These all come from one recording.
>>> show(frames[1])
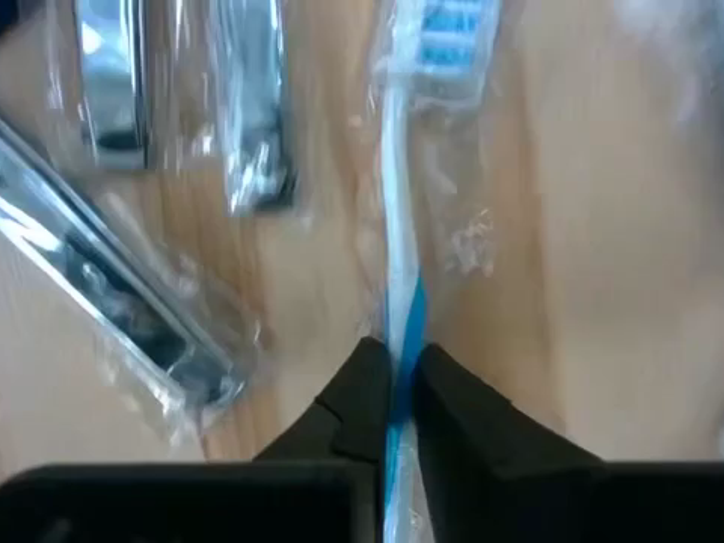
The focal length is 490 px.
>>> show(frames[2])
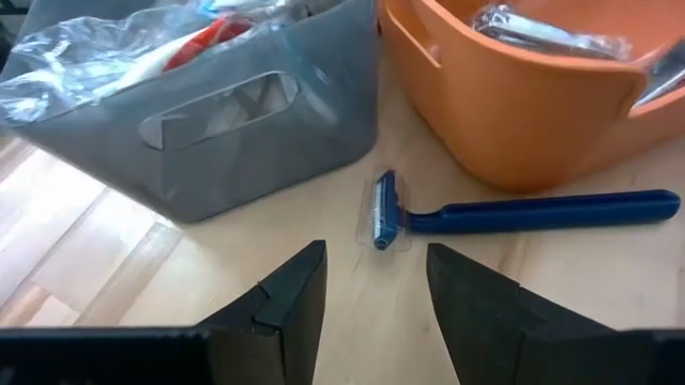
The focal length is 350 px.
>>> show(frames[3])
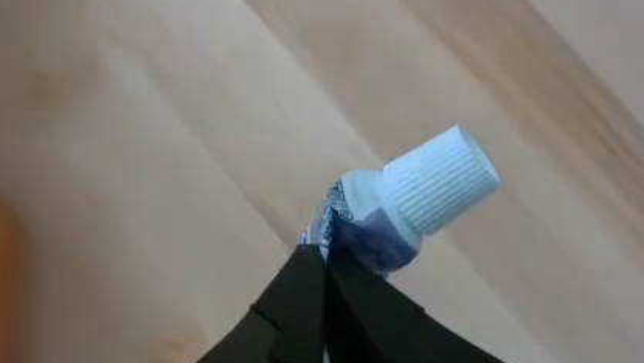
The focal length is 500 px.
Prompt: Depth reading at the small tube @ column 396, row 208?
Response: 102 millimetres

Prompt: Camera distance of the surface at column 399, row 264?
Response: 106 millimetres

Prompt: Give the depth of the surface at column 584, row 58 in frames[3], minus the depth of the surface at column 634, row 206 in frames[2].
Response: 54 millimetres

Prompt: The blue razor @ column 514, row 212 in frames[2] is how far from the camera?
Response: 139 millimetres

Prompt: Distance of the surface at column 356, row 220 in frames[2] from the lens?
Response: 159 millimetres

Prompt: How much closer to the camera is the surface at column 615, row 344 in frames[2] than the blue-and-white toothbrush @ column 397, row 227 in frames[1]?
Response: 68 millimetres

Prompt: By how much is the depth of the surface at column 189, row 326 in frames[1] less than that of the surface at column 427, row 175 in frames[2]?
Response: 55 millimetres

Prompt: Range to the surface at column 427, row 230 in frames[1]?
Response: 110 millimetres

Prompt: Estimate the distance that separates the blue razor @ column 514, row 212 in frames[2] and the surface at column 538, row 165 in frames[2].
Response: 23 millimetres

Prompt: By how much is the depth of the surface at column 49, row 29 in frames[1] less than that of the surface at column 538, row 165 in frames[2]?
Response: 24 millimetres

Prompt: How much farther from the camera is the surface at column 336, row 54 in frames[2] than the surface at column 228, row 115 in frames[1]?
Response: 24 millimetres

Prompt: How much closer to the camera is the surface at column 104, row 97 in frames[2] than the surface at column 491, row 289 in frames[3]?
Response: 70 millimetres

